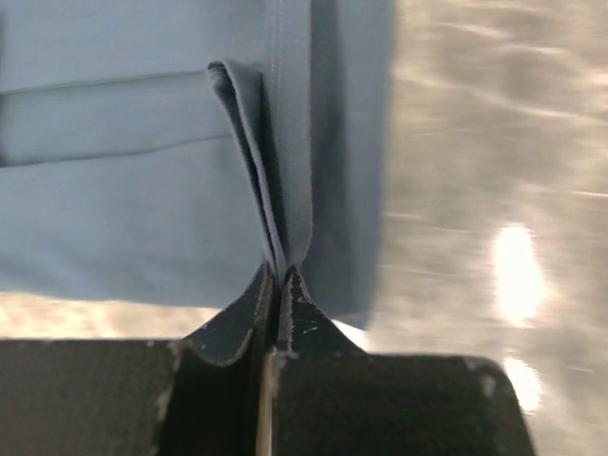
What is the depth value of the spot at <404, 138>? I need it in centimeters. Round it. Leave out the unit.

21

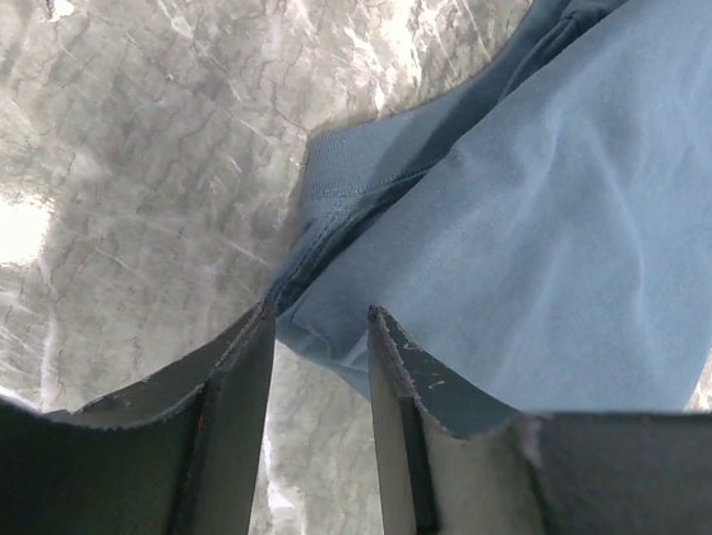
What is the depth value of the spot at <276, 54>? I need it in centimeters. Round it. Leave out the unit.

17

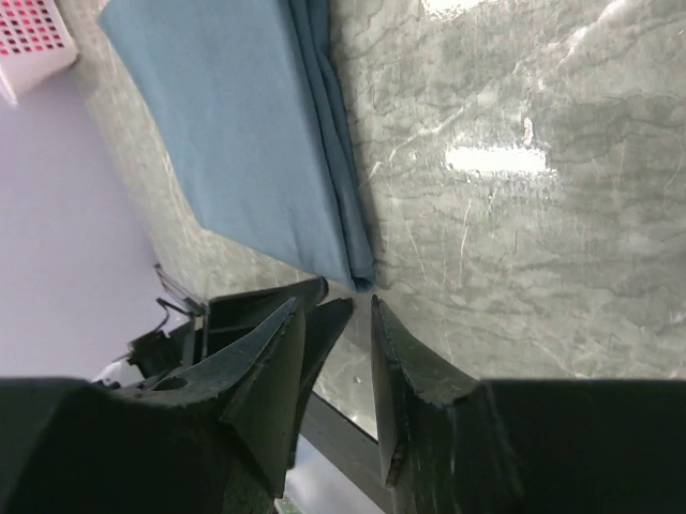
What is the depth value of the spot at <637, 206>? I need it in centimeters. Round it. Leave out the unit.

13

